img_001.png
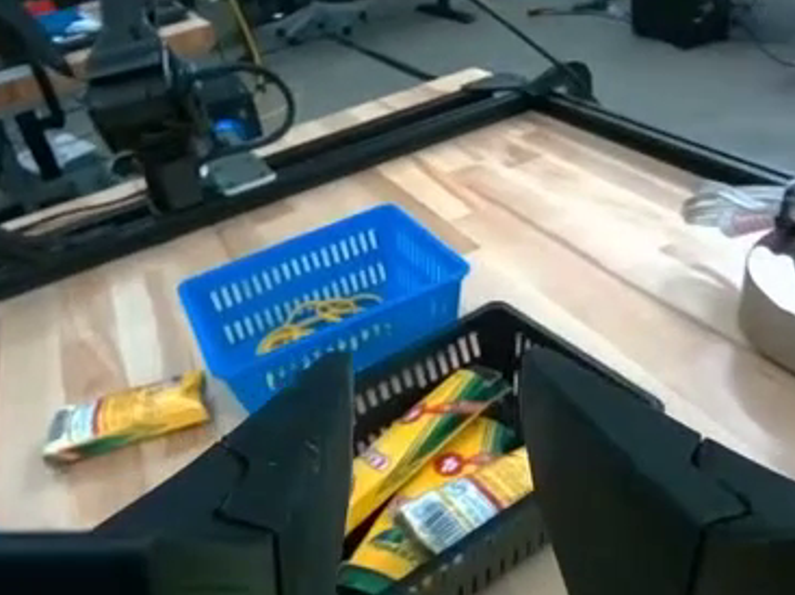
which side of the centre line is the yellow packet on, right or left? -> Left.
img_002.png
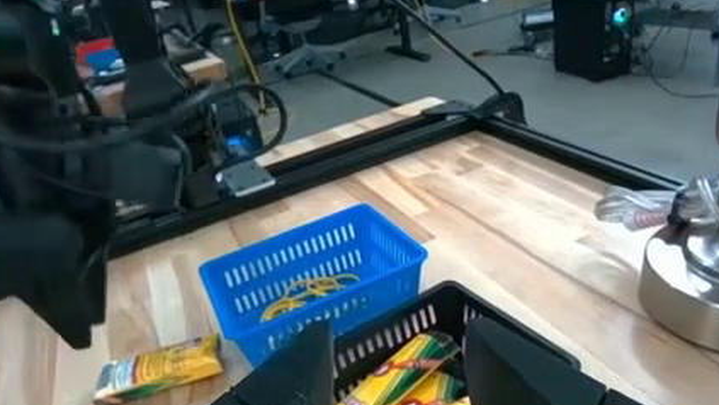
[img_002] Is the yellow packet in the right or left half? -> Left.
